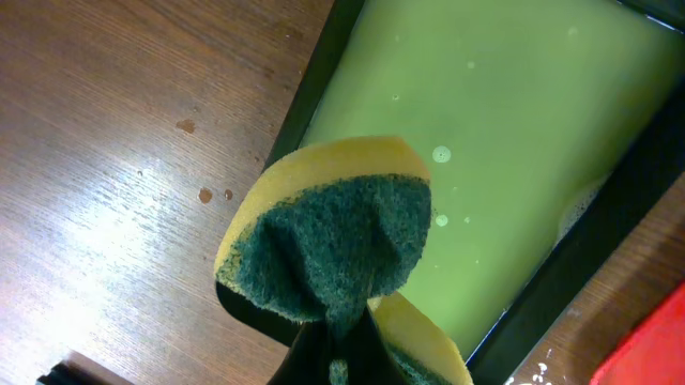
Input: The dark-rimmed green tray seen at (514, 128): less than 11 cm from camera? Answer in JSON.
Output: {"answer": false}
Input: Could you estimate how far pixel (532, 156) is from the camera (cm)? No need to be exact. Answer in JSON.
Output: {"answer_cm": 21}
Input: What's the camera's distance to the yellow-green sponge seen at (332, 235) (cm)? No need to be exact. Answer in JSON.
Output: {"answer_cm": 8}
